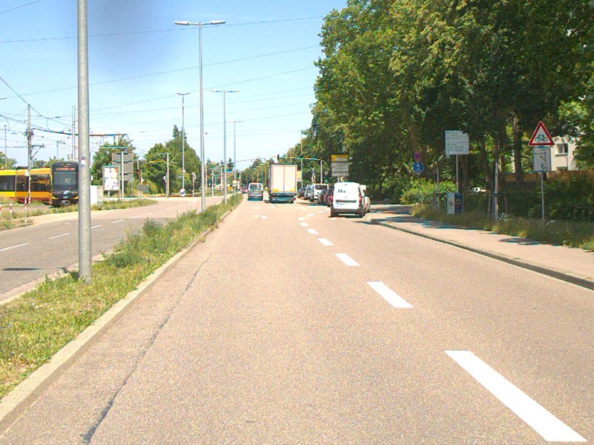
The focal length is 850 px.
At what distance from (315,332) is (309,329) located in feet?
0.75

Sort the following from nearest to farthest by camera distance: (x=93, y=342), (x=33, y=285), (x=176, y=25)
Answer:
(x=93, y=342) < (x=33, y=285) < (x=176, y=25)

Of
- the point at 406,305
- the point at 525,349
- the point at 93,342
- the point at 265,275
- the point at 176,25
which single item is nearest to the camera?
the point at 93,342

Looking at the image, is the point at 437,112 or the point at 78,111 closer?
the point at 78,111

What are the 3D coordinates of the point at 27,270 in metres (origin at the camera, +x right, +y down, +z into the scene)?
(-5.26, 0.90, 16.48)

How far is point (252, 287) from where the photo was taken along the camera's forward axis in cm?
1325

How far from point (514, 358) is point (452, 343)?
88cm

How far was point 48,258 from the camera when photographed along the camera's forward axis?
19656 mm

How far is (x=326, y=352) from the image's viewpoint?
815 cm

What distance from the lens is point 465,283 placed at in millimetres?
14399

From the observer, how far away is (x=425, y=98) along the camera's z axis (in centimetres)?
4077

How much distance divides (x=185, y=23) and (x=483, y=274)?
26089mm

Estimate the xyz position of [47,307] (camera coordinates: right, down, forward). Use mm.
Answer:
(-3047, 987, 10355)

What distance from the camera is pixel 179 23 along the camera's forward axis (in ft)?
127

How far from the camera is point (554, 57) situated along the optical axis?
29670mm

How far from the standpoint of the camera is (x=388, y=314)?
1078 centimetres

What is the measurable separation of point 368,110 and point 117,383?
69923 mm

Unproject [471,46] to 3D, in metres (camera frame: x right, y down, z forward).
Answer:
(8.44, -8.12, 41.02)

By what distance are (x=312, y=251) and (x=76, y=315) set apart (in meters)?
11.4

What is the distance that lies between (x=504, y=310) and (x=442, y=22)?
36624 mm

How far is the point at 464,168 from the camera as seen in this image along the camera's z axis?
5669cm

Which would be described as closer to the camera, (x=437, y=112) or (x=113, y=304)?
(x=113, y=304)
